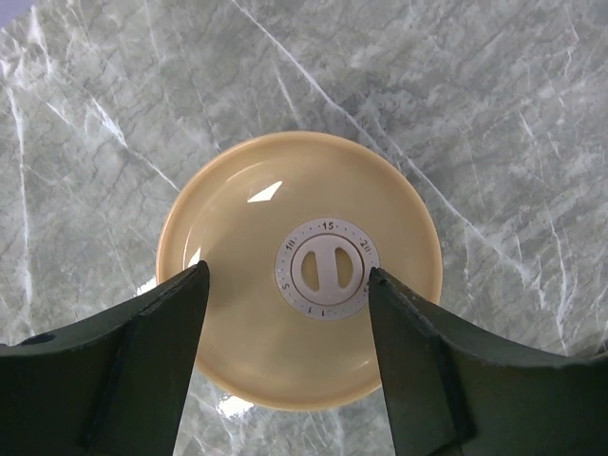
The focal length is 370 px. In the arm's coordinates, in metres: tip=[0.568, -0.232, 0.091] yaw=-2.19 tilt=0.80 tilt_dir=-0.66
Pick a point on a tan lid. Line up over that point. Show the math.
Tan lid: at (292, 214)
Where the gripper would land: (288, 273)
Gap right in the picture: about 0.001 m
Gap up in the picture: about 0.024 m
Picture right, in the arm's axes = (cos(yaw), sin(yaw)) = (cos(-2.19), sin(-2.19)) = (-0.580, -0.814)
Picture up, in the arm's axes = (-sin(yaw), cos(yaw)) = (0.814, -0.580)
Move = gap right * picture right + gap up * picture up = 0.001 * (-0.580, -0.814) + 0.024 * (0.814, -0.580) = (0.019, -0.015) m
Target = tip + move = (0.568, -0.232) + (0.019, -0.015) = (0.587, -0.247) m
Length of the move = sqrt(0.019^2 + (-0.015)^2) = 0.024 m
Lined up before moving (within 0.02 m)? 0.024 >= 0.02, so no
